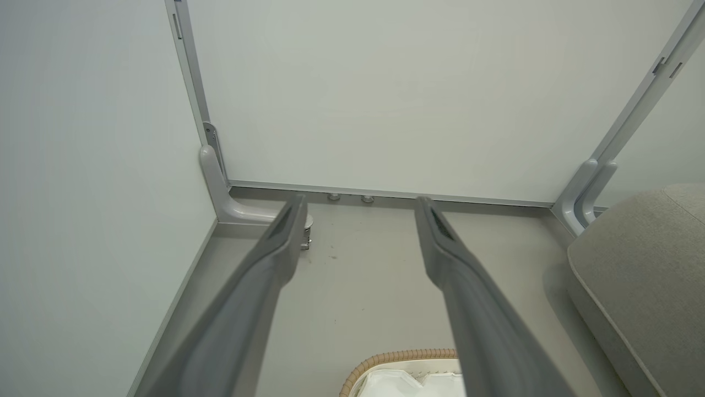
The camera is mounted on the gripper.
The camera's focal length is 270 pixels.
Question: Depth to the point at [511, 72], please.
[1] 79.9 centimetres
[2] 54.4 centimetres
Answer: 2

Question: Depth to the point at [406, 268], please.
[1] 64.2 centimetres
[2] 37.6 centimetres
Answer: 1

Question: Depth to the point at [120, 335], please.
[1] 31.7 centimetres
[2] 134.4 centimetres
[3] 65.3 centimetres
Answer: 1

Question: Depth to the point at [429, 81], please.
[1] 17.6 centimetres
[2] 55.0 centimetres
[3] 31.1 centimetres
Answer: 2

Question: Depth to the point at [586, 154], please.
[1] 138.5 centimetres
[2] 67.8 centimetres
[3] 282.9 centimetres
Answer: 2

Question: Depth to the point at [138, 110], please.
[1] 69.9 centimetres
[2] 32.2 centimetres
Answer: 2

